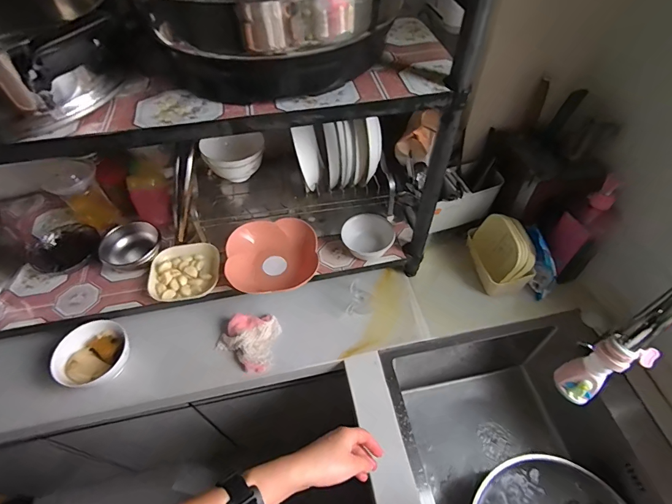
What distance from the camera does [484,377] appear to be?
941 millimetres

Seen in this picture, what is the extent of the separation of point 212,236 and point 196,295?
0.15m

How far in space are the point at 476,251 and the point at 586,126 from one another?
0.32 m

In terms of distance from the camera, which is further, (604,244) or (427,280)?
(427,280)

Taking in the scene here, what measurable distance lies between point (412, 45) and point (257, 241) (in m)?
0.47

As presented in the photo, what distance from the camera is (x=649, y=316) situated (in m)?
0.45

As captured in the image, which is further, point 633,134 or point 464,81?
point 633,134

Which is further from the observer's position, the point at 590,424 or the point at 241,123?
the point at 590,424

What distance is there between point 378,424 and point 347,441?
217mm

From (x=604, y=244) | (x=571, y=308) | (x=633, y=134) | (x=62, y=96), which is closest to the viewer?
(x=62, y=96)

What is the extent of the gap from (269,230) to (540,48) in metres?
0.66

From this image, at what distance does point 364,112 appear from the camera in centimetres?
50.6

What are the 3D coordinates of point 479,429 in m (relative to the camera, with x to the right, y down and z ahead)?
(0.334, 0.413, 0.879)

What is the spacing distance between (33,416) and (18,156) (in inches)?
20.91

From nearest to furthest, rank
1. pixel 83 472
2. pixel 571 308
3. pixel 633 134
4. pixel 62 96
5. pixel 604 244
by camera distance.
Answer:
pixel 62 96 < pixel 633 134 < pixel 604 244 < pixel 571 308 < pixel 83 472

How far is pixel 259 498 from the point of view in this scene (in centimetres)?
39.8

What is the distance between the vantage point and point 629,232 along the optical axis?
2.318 ft

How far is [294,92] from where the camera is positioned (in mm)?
495

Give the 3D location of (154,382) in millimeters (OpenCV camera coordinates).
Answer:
(-368, 264, 765)

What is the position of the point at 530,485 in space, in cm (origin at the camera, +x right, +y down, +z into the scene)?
(36.8, 44.3, 71.6)

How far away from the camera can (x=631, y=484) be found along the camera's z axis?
67.7cm

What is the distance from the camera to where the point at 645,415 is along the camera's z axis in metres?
0.85

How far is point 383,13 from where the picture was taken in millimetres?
468
